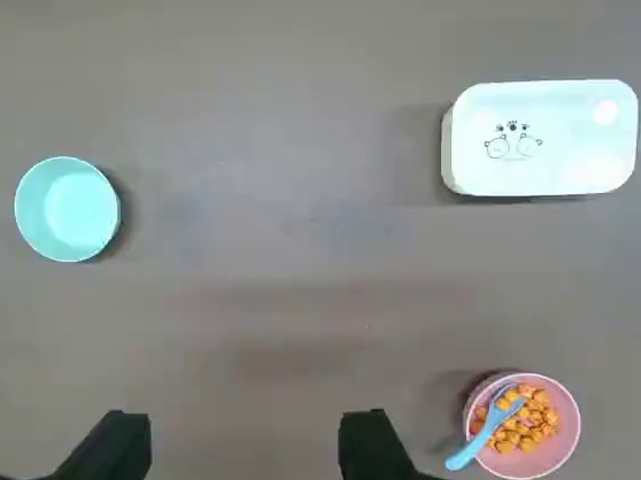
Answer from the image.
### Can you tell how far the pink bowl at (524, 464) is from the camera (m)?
Looks like 0.55 m.

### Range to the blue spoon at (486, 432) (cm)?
It's roughly 54 cm from the lens.

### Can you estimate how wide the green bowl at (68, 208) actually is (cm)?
It's about 12 cm across.

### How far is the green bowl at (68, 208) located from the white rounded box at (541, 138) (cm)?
Around 55 cm, point to point.

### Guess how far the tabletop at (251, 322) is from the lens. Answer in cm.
Close to 57 cm.

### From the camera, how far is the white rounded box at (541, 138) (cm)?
That's 47 cm.

